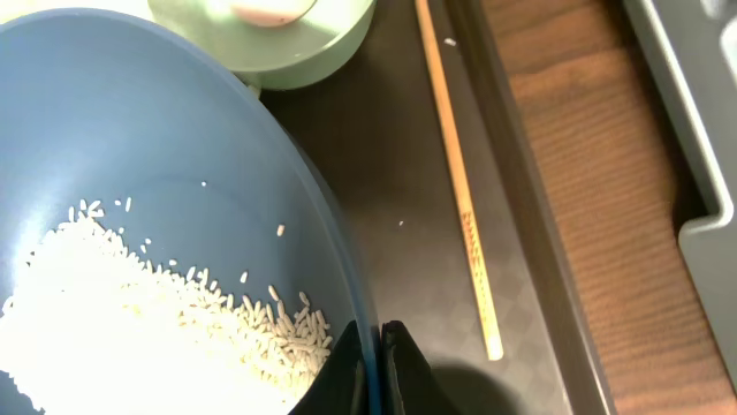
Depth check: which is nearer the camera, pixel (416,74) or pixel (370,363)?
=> Pretty sure it's pixel (370,363).
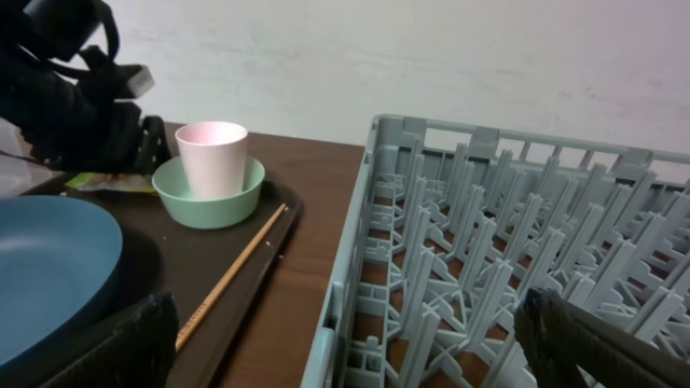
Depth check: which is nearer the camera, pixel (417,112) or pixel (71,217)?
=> Pretty sure it's pixel (71,217).
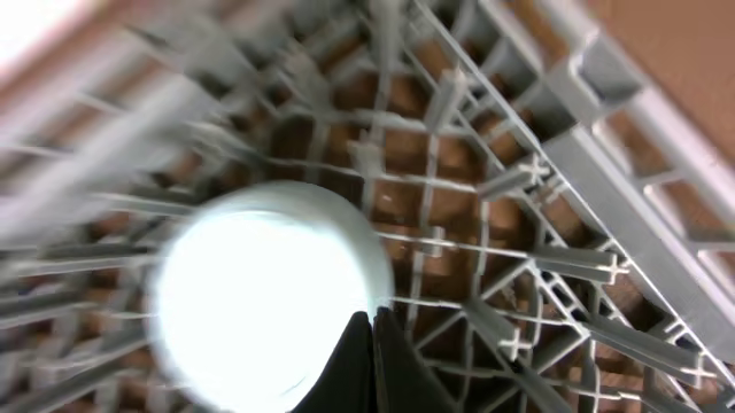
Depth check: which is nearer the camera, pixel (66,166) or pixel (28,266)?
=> Pretty sure it's pixel (66,166).
